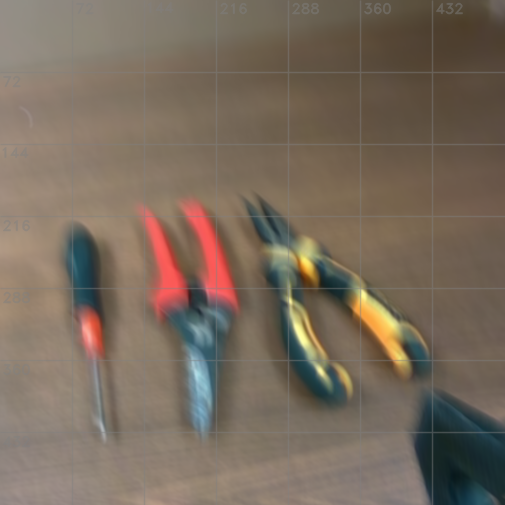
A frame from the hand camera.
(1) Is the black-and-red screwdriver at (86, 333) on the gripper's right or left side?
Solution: Left
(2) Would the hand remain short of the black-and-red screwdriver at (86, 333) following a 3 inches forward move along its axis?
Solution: Yes
